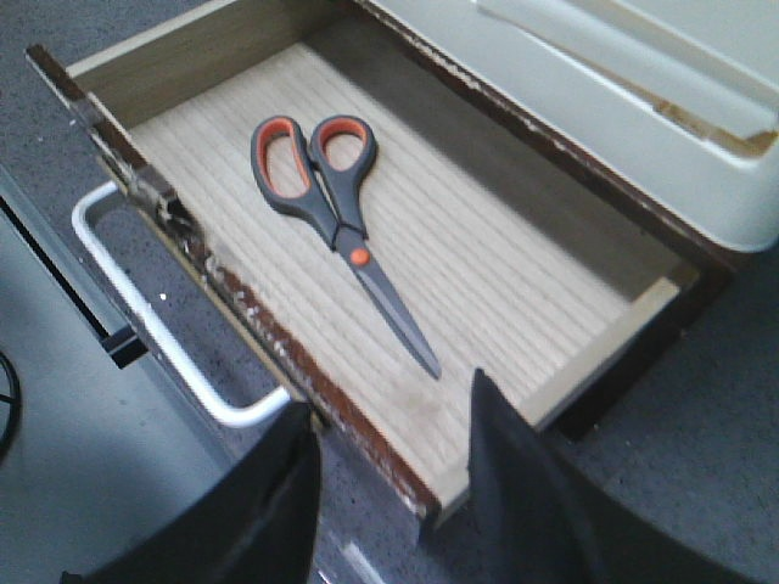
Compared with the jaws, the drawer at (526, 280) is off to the right.
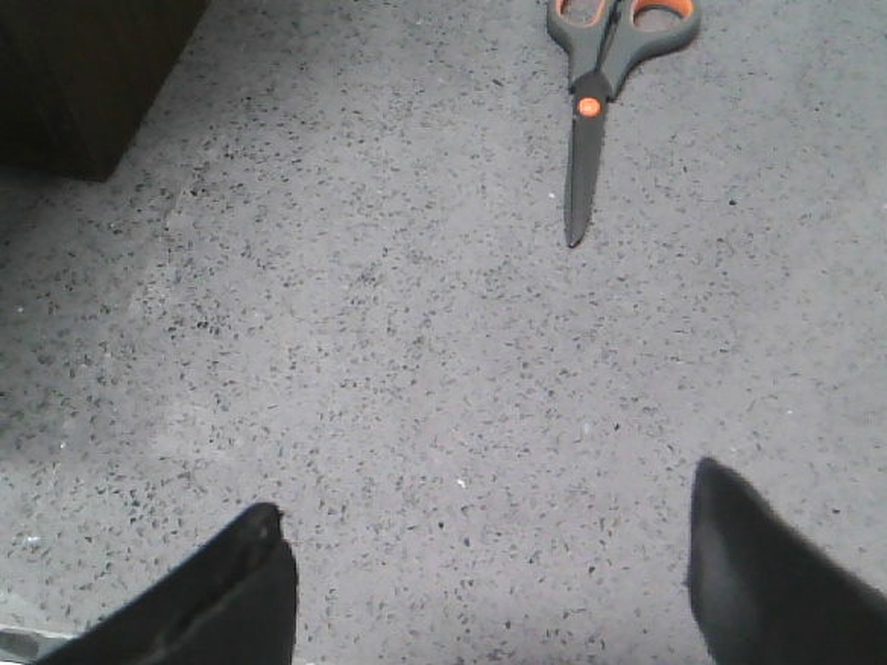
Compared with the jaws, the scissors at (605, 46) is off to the right.
